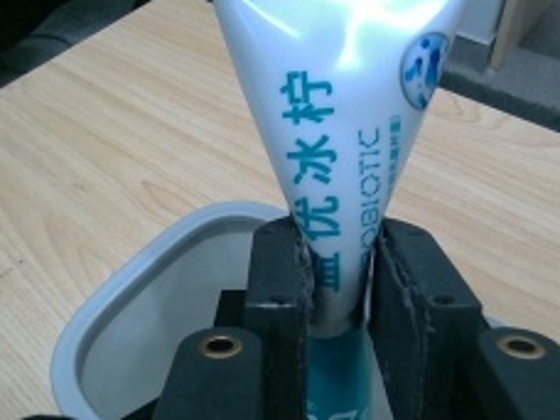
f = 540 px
- closer to viewer the white toothpaste tube seen at <337, 92> vs the grey cup seen at <94, 345>: white toothpaste tube
- measured depth of the spot at <406, 347> (centimeters): 7.9
- est. distance the white toothpaste tube seen at <337, 92> to the grey cup seen at <94, 345> (centimeters): 10.0
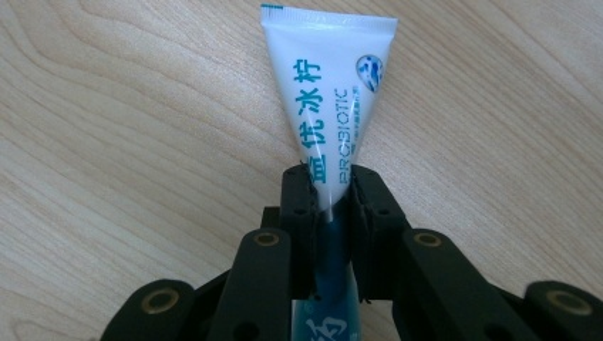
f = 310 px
- closer to viewer the spot at <414, 23> vs the toothpaste tube seen at <334, 107>: toothpaste tube seen at <334, 107>
- measured depth of the spot at <349, 104> (centimeters): 8.6
- est. distance the spot at <232, 171> to the toothpaste tube seen at <334, 107> (centimeters): 5.3
